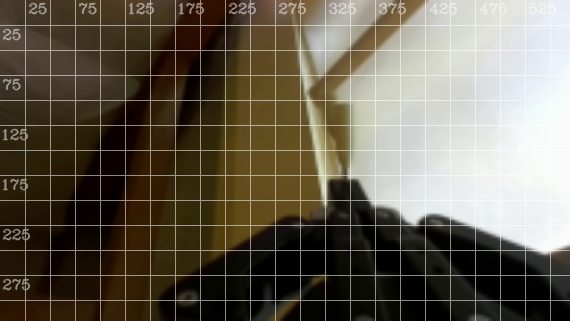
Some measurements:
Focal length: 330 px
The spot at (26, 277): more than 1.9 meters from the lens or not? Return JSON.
{"result": false}

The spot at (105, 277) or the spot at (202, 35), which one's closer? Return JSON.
{"result": "spot at (105, 277)"}

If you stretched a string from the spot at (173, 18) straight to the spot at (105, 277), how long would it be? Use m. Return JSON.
{"result_m": 0.551}

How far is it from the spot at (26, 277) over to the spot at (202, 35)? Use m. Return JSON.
{"result_m": 1.036}

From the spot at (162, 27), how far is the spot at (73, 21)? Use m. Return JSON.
{"result_m": 0.185}

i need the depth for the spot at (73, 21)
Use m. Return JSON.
{"result_m": 0.697}

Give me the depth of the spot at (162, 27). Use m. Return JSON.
{"result_m": 0.715}

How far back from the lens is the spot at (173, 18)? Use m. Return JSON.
{"result_m": 0.702}

